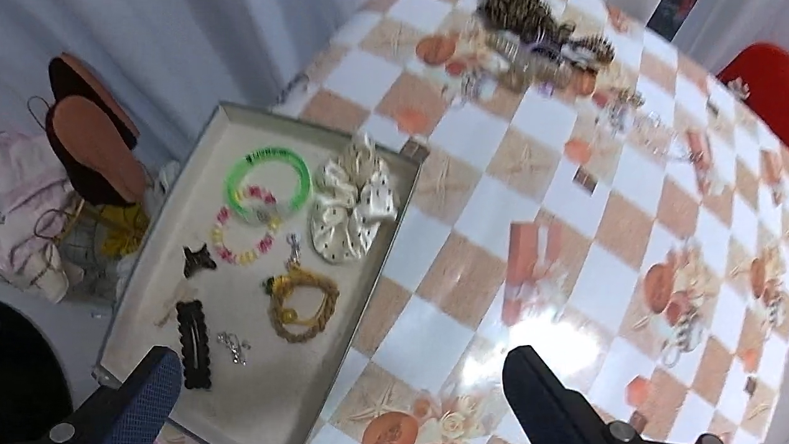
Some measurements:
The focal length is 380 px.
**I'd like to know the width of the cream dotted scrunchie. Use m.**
Somewhere near 0.085 m.

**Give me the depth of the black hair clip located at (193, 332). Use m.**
That's 0.323 m.

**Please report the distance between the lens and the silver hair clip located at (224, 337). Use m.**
Estimated at 0.323 m.

